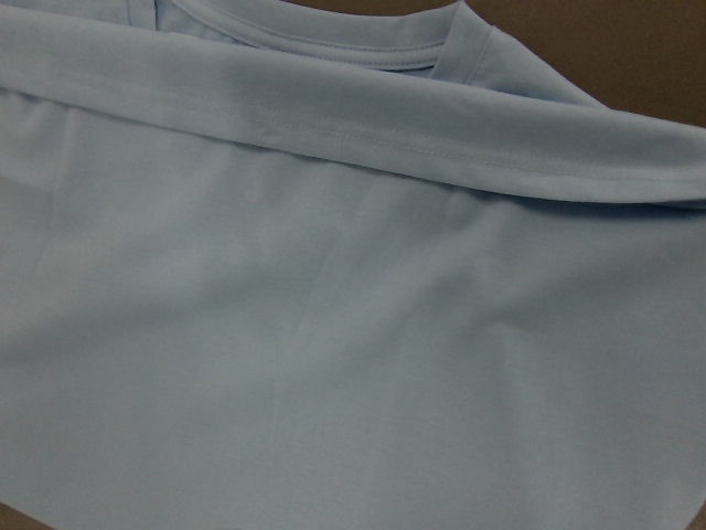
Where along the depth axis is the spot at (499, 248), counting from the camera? 23.7 centimeters
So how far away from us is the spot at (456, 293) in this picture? 24.2 centimeters
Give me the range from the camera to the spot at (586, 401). 23.3 centimeters
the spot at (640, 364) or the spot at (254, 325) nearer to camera the spot at (640, 364)
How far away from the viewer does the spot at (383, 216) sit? 25.1 centimeters
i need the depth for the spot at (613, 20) 21.6 centimeters
